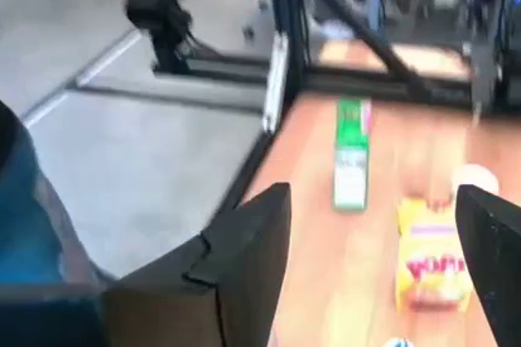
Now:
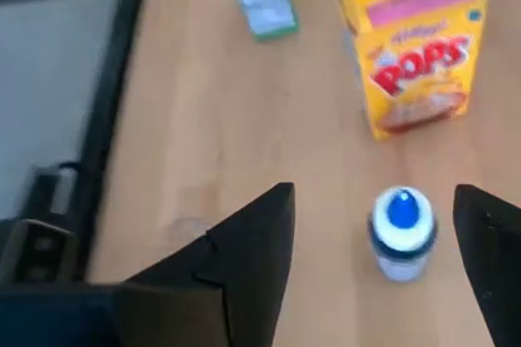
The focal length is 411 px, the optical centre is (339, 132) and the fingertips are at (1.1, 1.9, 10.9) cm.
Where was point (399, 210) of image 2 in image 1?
out of view
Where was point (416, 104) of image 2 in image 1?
[431, 291]
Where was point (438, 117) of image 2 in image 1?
[445, 307]
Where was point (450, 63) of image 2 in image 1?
[458, 273]
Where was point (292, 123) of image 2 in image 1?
[342, 273]
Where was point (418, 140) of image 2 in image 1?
[427, 319]
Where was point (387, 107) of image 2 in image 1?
[410, 286]
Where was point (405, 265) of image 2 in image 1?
out of view
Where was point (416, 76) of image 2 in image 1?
[434, 273]
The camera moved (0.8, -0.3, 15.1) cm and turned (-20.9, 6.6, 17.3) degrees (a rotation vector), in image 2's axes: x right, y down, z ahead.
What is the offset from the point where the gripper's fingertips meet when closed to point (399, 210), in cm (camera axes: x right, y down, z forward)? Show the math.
In image 1: out of view, so can't triangulate
Depth by eye ≈ 18.3 cm
Right of the camera = (x - centre x) * depth / focal length = (399 - 339) * 18.3 / 411 = 2.7 cm
Down from the camera = (y - centre y) * depth / focal length = (210 - 132) * 18.3 / 411 = 3.5 cm
From the fingertips = (right, down, depth) - fingertips = (2.7, 3.5, 18.3) - (1.1, 1.9, 10.9) = (1.6, 1.6, 7.4) cm
Is that point where the fingertips would close? no
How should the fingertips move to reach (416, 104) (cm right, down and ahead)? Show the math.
In image 1: (431, 291)
Lens distortion: small
Corrected for the turn = (431, 291) rotated by (20.9, -6.6, -17.3) degrees = (397, 110)
Parallax in x = 397 - 416 = -19 px
Pixels from centre = 397 - 339 = 58 px
Depth = (focal length * move right - pixels from centre * move ahead) / parallax = (411 * 0.8 - 58 * 15.1) / (-19) = (328.8 - 875.8) / (-19) = -547 / (-19) = 28.8 cm
Right of the camera = (x - centre x) * depth / focal length = (416 - 339) * 28.8 / 411 = 5.4 cm
Down from the camera = (y - centre y) * depth / focal length = (104 - 132) * 28.8 / 411 = -2.0 cm
From the fingertips = (right, down, depth) - fingertips = (5.4, -2.0, 28.8) - (1.1, 1.9, 10.9) = (4.3, -3.9, 17.9) cm
Is that point where the fingertips would close? no
